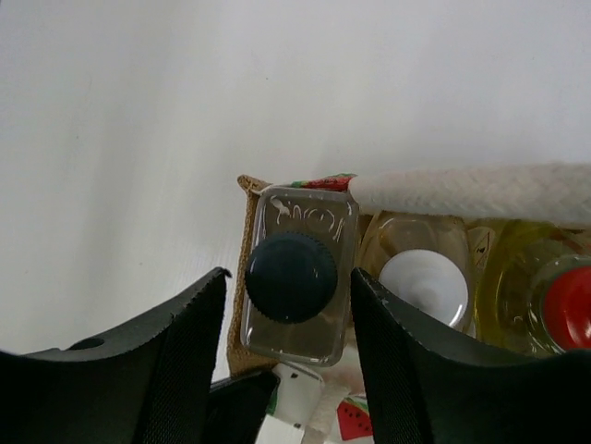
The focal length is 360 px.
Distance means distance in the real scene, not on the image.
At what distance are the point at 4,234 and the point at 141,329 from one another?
41.5 centimetres

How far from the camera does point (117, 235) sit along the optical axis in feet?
1.178

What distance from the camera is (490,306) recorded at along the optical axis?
0.473 feet

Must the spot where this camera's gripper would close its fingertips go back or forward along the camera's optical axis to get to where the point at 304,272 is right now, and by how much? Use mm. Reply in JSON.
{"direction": "back", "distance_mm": 18}

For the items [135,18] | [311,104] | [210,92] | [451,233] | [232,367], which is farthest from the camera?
[135,18]

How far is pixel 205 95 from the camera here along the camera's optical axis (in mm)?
354

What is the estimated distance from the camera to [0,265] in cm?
38.6

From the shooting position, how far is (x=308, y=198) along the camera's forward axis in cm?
15.6

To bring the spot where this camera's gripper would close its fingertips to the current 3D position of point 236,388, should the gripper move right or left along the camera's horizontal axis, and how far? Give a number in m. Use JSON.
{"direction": "left", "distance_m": 0.025}

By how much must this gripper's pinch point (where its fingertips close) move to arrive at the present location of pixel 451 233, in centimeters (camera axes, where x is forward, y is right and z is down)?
(0.3, 6.9, -1.7)

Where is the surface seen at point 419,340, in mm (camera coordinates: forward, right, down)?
(79, 27, 25)

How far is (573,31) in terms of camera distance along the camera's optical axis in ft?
0.943

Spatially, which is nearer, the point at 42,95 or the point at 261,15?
the point at 261,15

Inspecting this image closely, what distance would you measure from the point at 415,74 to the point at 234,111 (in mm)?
167

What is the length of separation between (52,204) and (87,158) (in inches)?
2.47

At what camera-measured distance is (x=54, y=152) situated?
15.28 inches

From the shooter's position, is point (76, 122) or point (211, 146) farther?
point (76, 122)

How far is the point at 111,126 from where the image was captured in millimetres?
375

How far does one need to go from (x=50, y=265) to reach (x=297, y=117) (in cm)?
29.6

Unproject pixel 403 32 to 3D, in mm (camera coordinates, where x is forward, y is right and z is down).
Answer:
(318, 95, -170)

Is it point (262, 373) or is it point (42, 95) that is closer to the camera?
point (262, 373)

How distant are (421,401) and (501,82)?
30.8 cm

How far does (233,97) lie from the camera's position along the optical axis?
347 millimetres

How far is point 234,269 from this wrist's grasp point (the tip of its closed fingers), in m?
0.188

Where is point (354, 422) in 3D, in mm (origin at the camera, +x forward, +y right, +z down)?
(184, 30, 101)

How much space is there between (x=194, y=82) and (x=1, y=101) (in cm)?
24.6

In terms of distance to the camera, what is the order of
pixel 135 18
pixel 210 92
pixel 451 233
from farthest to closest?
pixel 135 18, pixel 210 92, pixel 451 233
